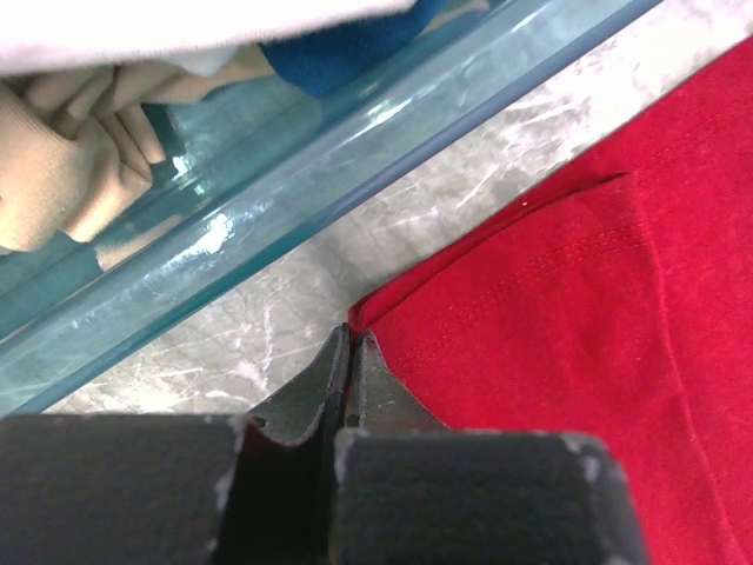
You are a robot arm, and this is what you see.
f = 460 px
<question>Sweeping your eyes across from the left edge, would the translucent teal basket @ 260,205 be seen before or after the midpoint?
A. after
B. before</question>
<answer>B</answer>
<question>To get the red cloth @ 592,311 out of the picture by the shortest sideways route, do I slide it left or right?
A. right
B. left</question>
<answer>A</answer>
